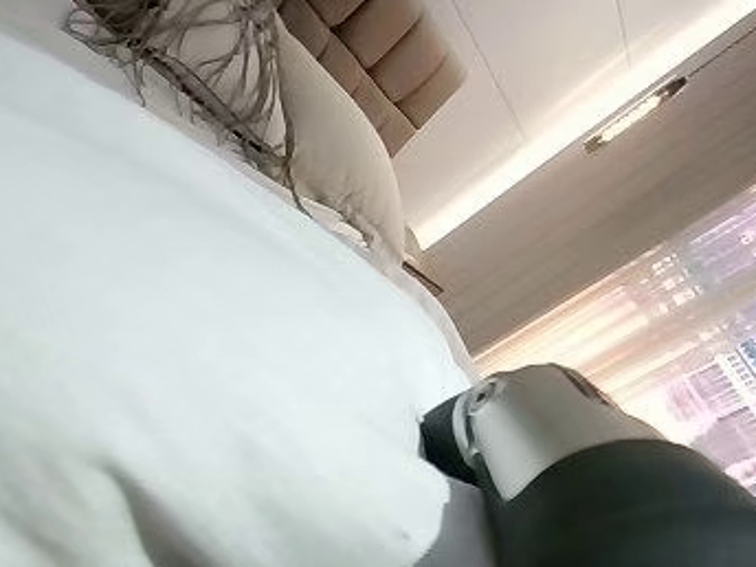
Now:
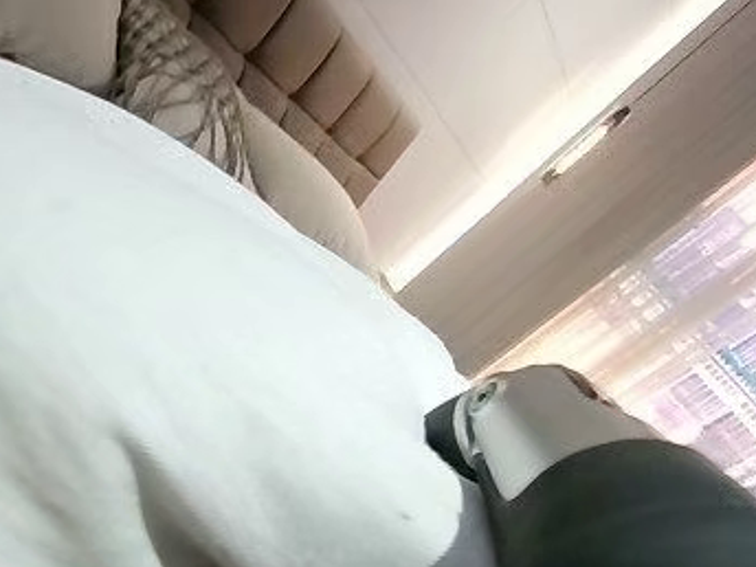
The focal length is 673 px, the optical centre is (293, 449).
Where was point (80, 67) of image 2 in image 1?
out of view
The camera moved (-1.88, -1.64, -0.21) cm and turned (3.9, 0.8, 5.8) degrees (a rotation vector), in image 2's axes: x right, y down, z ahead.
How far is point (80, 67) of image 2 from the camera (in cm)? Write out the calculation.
Same point in image 1: out of view, so can't triangulate
Estimated depth ~ 112.4 cm
